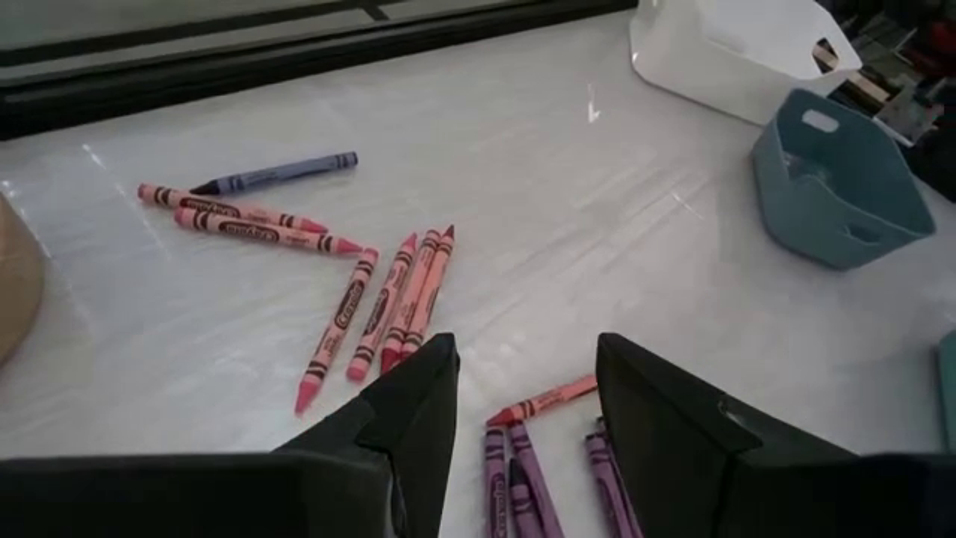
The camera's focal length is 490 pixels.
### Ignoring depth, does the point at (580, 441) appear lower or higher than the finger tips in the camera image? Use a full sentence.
The point at (580, 441) is lower in the camera image.

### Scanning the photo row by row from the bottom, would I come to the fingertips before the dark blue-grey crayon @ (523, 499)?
No.

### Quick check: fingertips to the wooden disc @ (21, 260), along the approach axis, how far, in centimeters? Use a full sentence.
Projected onto the approach axis, the distance from the fingertips to the wooden disc @ (21, 260) comes to 7.8 centimeters.

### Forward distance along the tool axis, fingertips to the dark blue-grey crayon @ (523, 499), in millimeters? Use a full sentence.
The forward offset of the dark blue-grey crayon @ (523, 499) from the gripper's fingertips along the tool axis is 61 millimeters.

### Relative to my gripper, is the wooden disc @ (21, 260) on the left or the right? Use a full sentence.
To reach the wooden disc @ (21, 260), the hand has to go left.

